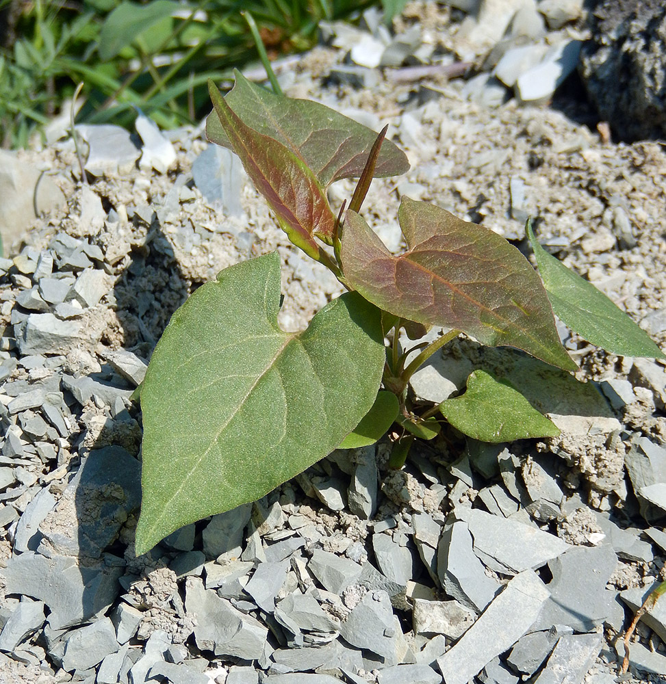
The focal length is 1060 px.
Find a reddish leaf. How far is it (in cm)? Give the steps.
Location: (454, 280)
Edges: (343, 230), (573, 364)
Apparent size = sqrt((573 - 343)^2 + (364 - 230)^2) = 266 px
Physical size: about 4.1 cm
Depth = focal length * physical size / apparent size = 1060 * 4.1 / 266 = 16.3 cm
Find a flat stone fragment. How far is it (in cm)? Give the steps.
Location: (510, 542)
Edges: (459, 516), (555, 557)
Apparent size = sqrt((555 - 459)^2 + (557 - 516)^2) = 104 px
Physical size: about 1.7 cm
Depth = focal length * physical size / apparent size = 1060 * 1.7 / 104 = 17.3 cm
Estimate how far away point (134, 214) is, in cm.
21.5
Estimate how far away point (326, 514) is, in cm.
18.5
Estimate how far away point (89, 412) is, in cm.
18.3
